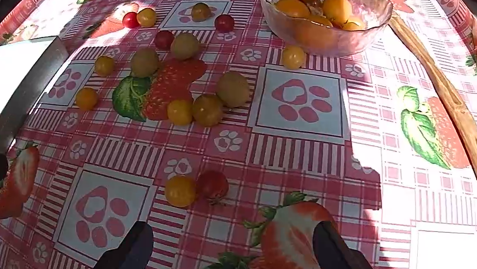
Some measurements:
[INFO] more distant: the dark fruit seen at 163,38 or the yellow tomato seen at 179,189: The dark fruit
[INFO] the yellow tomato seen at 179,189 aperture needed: 1.9 cm
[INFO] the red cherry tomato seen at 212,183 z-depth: 15.0 cm
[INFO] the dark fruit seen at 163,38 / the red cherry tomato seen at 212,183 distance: 16.0 cm
